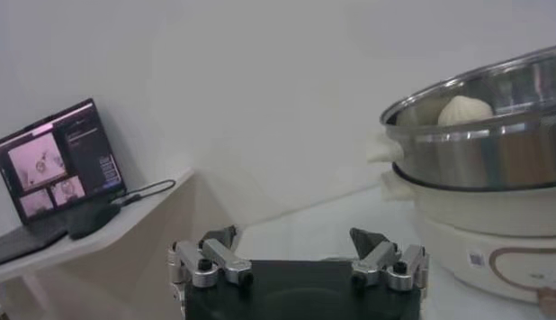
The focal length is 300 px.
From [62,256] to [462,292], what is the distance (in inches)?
23.35

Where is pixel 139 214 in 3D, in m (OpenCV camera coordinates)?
(-0.253, 0.101, 0.545)

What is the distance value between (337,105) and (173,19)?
43.0cm

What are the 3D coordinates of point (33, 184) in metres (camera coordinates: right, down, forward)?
(-0.672, 0.067, 0.817)

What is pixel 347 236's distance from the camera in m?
0.574

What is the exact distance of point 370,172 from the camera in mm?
717

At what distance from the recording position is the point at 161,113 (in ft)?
2.473

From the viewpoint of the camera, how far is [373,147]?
38.6 cm

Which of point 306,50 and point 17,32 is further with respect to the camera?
point 17,32

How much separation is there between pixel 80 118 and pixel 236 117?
1.331 feet

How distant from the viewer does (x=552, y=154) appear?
0.791 feet

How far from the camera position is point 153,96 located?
2.443 ft

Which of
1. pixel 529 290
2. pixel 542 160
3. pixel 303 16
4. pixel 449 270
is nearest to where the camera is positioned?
pixel 542 160

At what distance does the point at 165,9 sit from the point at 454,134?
0.672m

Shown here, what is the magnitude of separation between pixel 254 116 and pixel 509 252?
55.5 cm

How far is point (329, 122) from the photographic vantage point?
2.291 ft

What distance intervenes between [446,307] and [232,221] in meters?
0.566

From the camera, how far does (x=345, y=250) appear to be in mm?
539

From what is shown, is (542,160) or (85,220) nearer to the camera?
(542,160)

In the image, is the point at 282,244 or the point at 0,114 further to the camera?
the point at 0,114

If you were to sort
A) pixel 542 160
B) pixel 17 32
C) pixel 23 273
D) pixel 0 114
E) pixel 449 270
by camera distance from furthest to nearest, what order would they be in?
pixel 0 114
pixel 17 32
pixel 23 273
pixel 449 270
pixel 542 160

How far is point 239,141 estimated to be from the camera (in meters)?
0.745

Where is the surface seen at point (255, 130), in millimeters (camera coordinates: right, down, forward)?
(-56, -73, 731)
